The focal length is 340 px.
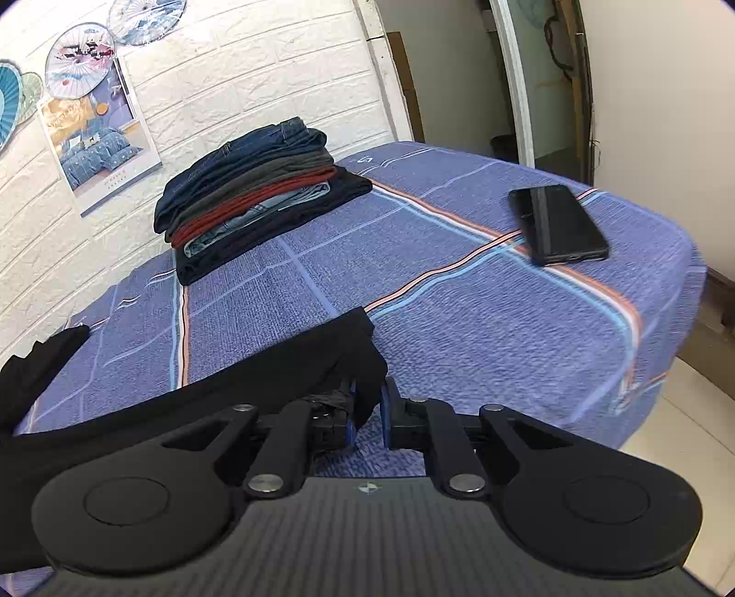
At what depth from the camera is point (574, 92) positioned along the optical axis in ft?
2.436

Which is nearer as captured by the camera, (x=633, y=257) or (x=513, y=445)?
(x=513, y=445)

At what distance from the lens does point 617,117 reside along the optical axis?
65.0cm

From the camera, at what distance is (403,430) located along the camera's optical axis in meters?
0.085

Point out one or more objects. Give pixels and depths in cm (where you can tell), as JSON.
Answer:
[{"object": "sheet", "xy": [483, 331], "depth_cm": 21.0}, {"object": "pants", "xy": [221, 395]}, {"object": "black phone", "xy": [558, 225], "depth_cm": 26.8}]

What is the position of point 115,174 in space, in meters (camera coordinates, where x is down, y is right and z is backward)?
(-0.238, -0.480, -0.476)

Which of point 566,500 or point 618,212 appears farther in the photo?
point 618,212

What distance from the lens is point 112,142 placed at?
0.445m

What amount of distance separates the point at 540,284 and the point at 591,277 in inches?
1.69

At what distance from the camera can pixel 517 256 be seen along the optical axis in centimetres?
26.2

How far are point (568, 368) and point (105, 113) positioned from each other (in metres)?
0.752

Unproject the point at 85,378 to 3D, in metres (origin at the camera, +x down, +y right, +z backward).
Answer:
(0.098, -0.357, -0.307)

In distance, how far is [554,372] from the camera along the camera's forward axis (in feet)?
0.562

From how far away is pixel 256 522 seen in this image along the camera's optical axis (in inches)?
1.74

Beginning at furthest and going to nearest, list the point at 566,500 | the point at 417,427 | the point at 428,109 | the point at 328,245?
the point at 428,109 → the point at 328,245 → the point at 417,427 → the point at 566,500

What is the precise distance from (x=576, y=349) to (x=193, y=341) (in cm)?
32.8

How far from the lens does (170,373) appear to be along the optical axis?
0.277 m

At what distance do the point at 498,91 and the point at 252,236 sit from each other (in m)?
2.082
